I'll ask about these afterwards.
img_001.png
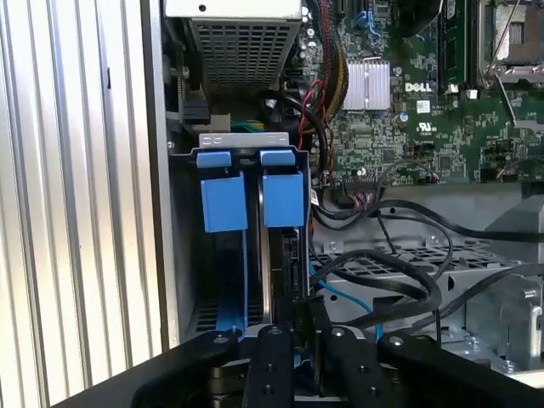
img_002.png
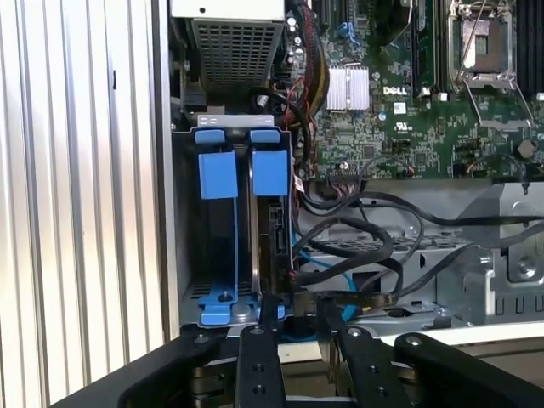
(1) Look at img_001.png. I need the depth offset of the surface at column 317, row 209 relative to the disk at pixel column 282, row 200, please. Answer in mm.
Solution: 145 millimeters
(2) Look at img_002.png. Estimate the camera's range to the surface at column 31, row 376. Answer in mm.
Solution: 319 millimeters
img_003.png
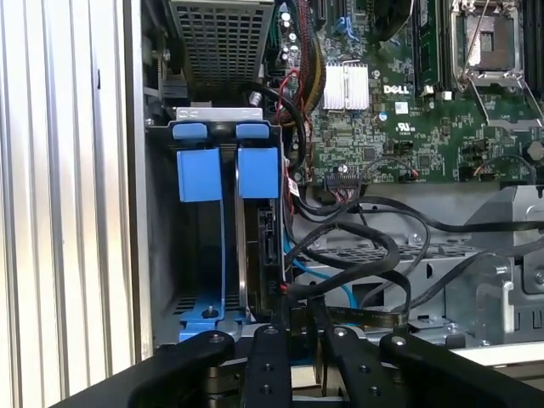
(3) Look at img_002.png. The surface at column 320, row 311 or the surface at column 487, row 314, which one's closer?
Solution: the surface at column 320, row 311
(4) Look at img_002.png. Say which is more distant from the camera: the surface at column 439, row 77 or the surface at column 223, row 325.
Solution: the surface at column 439, row 77
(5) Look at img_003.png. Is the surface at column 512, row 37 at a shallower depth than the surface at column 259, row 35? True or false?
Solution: false
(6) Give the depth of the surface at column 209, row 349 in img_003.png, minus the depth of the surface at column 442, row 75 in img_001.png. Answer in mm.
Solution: -215 millimeters
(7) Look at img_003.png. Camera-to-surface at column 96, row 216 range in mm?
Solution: 309 millimeters
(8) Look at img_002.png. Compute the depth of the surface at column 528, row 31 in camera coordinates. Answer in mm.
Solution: 364 millimeters
